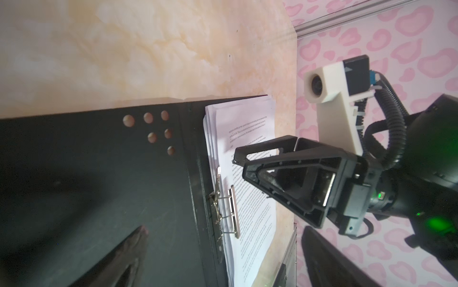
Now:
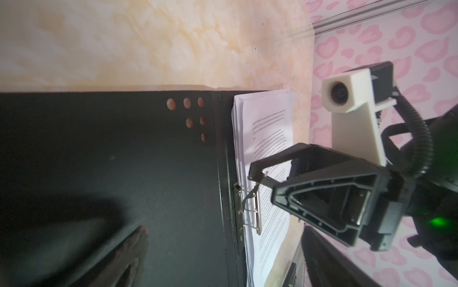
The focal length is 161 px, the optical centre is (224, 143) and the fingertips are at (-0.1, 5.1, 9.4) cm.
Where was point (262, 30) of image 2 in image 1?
[236, 37]
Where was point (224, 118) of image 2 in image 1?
[194, 129]
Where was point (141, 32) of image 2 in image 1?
[90, 49]
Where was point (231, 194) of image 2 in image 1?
[207, 205]
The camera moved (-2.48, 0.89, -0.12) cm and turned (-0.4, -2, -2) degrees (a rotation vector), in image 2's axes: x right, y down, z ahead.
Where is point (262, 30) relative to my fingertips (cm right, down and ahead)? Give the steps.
Same point in image 1: (236, 37)
Lens distortion: small
With the camera's turn undone = (236, 37) rotated by (0.4, 2, 2) degrees = (245, 36)
Shift in x = 245 − 262 = -17 px
Pixels from centre = 245 − 224 = 21 px
Depth = (focal length × move right − pixels from centre × move ahead) ÷ shift = (161 × (-2.48) − 21 × (-0.12)) ÷ (-17) = (-399.28 − (-2.52)) ÷ (-17) = -396.76 ÷ (-17) = 23.3 cm
Right of the camera ≈ 5.5 cm
Down from the camera ≈ -15.3 cm
From the fingertips = (right, down, depth) − fingertips = (5.5, -15.3, 23.3) − (-0.1, 5.1, 9.4) = (5.6, -20.4, 13.9) cm
Between the fingers? no
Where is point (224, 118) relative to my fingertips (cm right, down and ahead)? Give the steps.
Same point in image 1: (194, 129)
Lens distortion: small
With the camera's turn undone = (194, 129) rotated by (0.4, 2, 2) degrees = (200, 127)
Shift in x = 200 − 224 = -24 px
Pixels from centre = 200 − 224 = -24 px
Depth = (focal length × move right − pixels from centre × move ahead) ÷ shift = (161 × (-2.48) − (-24) × (-0.12)) ÷ (-24) = (-399.28 − 2.88) ÷ (-24) = -402.16 ÷ (-24) = 16.8 cm
Right of the camera ≈ 0.0 cm
Down from the camera ≈ -2.4 cm
From the fingertips = (right, down, depth) − fingertips = (0.0, -2.4, 16.8) − (-0.1, 5.1, 9.4) = (0.1, -7.5, 7.4) cm
Between the fingers? no
